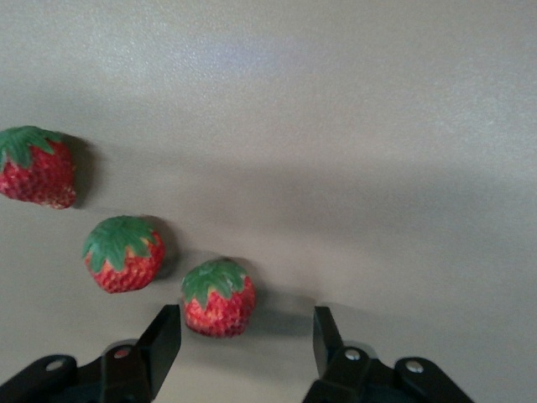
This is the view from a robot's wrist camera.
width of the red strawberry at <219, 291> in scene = 0.030 metres
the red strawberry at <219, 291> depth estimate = 0.131 metres
